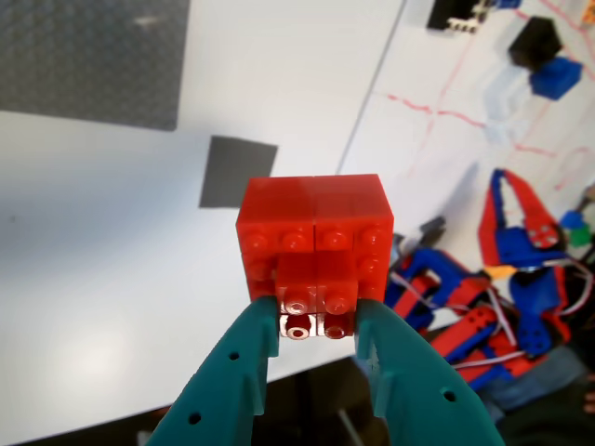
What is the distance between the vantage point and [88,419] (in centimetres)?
31.1

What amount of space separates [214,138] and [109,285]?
0.131 m

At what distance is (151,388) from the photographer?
12.78 inches

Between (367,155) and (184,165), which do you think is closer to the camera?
(184,165)

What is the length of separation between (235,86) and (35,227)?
14.1 cm

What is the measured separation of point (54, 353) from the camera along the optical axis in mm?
247

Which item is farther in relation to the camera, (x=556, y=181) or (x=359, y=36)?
(x=556, y=181)

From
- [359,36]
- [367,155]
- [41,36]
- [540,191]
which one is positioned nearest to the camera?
[41,36]

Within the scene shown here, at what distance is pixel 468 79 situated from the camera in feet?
0.853

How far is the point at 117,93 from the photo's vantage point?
168 mm

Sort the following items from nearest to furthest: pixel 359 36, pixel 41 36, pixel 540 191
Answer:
pixel 41 36 < pixel 359 36 < pixel 540 191

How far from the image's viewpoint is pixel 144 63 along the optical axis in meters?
0.165

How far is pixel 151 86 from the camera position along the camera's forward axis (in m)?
0.172

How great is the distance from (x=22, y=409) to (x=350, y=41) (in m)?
0.378

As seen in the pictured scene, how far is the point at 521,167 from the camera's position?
368 mm

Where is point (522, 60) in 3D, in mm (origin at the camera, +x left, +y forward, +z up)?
(-174, 256, 124)

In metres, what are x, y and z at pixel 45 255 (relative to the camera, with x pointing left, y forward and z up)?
(0.156, 0.202, -0.023)

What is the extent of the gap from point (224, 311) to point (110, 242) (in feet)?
0.412

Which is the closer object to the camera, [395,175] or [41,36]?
[41,36]

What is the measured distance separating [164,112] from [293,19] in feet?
0.290

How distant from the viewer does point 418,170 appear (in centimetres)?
30.2

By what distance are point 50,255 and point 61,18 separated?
13.5cm

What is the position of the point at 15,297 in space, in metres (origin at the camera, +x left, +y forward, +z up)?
(0.182, 0.209, -0.050)
